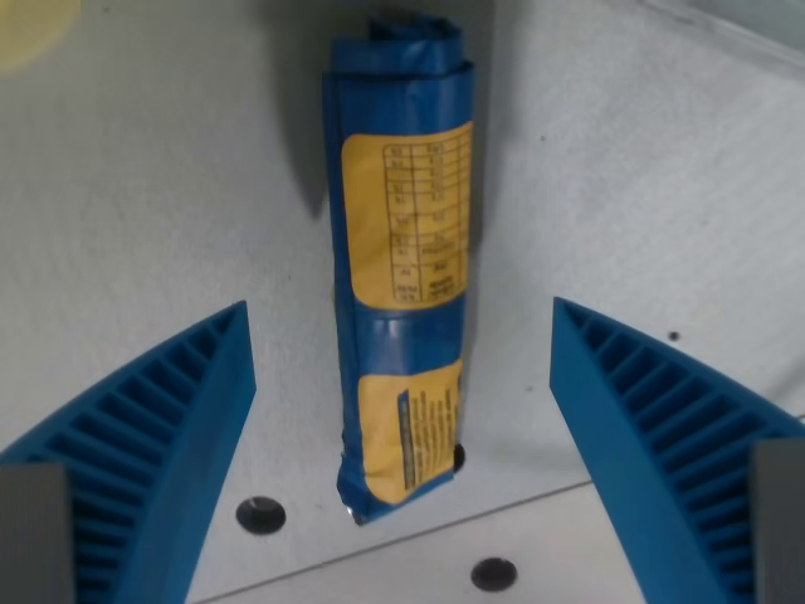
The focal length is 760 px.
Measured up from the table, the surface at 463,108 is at 1.0 in.
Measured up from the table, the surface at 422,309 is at 1.2 in.
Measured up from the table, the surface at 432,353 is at 1.1 in.
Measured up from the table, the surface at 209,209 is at 0.0 in.
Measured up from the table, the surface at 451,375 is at 1.0 in.
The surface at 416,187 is 1.2 in above the table.
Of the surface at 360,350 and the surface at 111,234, the surface at 111,234 is lower.
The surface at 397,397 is 1.2 in above the table.
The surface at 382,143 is 1.1 in above the table.
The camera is 8.6 in above the table.
